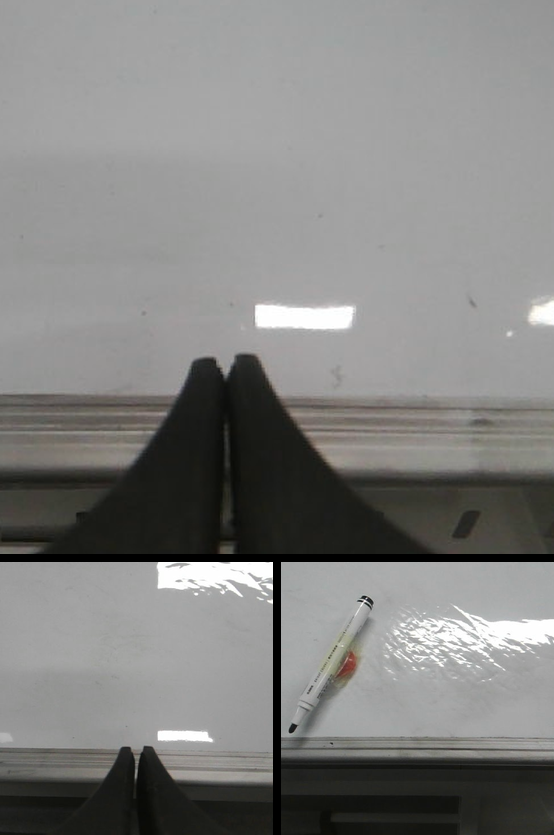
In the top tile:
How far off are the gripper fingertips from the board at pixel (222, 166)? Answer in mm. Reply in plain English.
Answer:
Measured from the fingertips, the board at pixel (222, 166) is 70 mm away.
